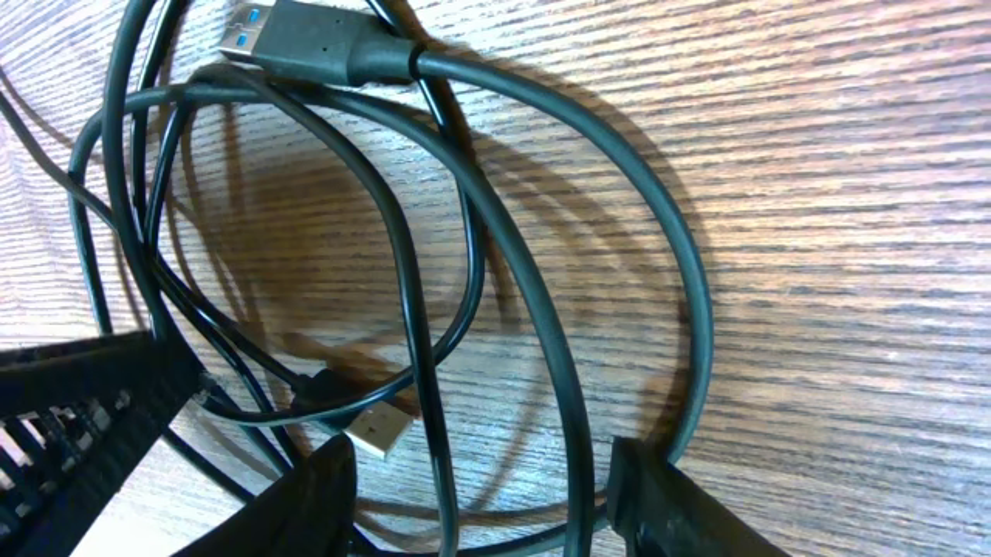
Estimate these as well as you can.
Pushing the blue-tongued USB plug @ (294, 39) from its right side in the image, would it travel toward the middle or the edge of the photo?
a) the edge
b) the middle
a
If the photo were a map with north at the top, would the silver plug @ (380, 426) be north of the blue-tongued USB plug @ (294, 39)?
a) yes
b) no
b
In image coordinates where y increases downward, which object has the bigger y value: the blue-tongued USB plug @ (294, 39) or the silver plug @ (380, 426)?
a) the blue-tongued USB plug
b) the silver plug
b
